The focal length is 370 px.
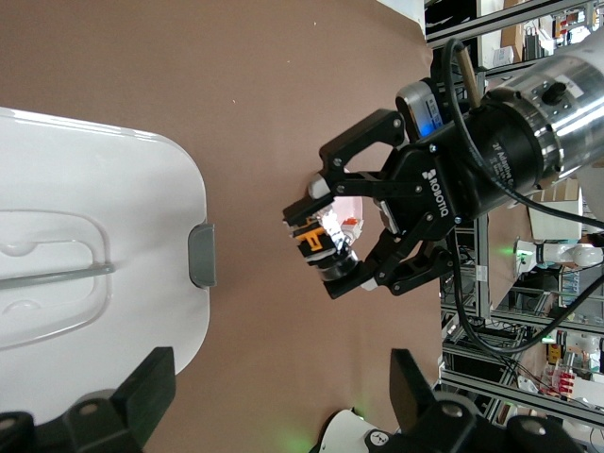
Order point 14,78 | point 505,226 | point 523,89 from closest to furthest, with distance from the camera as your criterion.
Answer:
1. point 523,89
2. point 14,78
3. point 505,226

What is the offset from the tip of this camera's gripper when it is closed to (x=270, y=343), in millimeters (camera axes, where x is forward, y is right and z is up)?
(494, -52, -140)

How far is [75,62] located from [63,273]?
0.274 m

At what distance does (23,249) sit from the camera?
25.8 centimetres

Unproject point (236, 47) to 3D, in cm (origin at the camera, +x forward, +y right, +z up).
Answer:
(58.3, -11.0, 29.3)

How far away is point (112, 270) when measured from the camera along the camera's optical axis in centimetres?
29.6

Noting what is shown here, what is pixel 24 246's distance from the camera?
25.9 centimetres

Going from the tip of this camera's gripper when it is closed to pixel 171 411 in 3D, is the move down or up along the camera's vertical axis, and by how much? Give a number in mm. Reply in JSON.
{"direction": "down", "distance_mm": 192}

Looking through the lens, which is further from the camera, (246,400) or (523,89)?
(246,400)

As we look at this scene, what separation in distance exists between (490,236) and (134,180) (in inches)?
71.71

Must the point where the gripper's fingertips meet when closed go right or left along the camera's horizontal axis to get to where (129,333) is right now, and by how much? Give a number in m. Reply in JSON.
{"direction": "left", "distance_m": 0.142}

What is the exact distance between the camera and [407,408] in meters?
0.124

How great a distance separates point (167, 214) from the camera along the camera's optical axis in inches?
13.37

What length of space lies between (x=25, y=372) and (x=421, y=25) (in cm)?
125.4

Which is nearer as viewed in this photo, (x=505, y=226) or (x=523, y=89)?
(x=523, y=89)

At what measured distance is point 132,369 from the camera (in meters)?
0.320

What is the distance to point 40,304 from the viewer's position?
0.873ft

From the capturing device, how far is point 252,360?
62.5 centimetres

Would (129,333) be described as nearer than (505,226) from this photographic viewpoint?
Yes

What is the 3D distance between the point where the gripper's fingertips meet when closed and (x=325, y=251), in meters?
0.112

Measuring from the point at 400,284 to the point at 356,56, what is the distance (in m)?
0.717

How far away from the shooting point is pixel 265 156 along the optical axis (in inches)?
25.11

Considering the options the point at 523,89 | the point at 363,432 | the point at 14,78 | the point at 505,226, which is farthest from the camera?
the point at 505,226

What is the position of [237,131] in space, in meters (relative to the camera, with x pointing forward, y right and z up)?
(0.589, -0.109, 0.159)

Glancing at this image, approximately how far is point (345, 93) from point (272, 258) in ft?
1.374

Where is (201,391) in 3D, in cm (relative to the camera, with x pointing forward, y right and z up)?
(55.0, -15.7, -24.3)

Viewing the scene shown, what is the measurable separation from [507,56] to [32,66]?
6.585 ft
